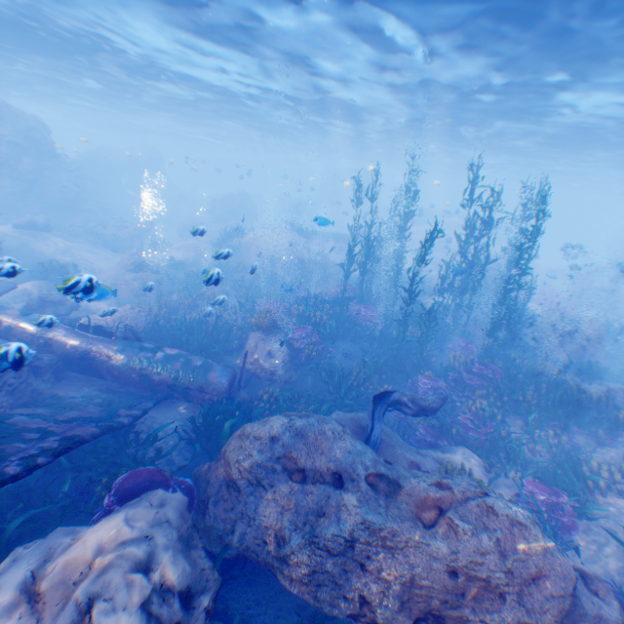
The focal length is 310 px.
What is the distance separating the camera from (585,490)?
780 centimetres

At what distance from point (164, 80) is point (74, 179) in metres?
12.0

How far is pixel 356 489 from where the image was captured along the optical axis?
533 cm

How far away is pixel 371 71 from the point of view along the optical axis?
53.6 ft

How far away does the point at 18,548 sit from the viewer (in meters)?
4.65

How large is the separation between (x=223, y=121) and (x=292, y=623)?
39.3 metres

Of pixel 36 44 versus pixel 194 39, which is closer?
pixel 194 39

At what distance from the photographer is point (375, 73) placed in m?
16.5

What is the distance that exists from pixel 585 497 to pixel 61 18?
87.9ft

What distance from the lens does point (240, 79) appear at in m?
20.0

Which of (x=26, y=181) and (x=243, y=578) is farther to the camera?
(x=26, y=181)

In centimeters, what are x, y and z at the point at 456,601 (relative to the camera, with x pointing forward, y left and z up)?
(433, -201, -401)

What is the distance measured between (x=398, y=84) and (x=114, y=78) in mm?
20729

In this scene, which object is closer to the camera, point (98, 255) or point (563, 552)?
point (563, 552)

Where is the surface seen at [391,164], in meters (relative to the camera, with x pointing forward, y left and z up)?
(50.59, -12.89, 23.95)

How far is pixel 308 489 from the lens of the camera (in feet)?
18.2

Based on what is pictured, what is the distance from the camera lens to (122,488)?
564cm

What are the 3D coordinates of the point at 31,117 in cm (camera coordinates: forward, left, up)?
(2370, 2130, 1478)

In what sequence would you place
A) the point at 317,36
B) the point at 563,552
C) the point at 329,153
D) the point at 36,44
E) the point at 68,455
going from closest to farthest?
the point at 563,552, the point at 68,455, the point at 317,36, the point at 36,44, the point at 329,153

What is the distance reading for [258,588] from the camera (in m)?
5.59

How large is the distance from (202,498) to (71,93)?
39.2 m

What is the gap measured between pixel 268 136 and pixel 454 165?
2580cm

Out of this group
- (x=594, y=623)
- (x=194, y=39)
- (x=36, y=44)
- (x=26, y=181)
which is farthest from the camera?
(x=26, y=181)
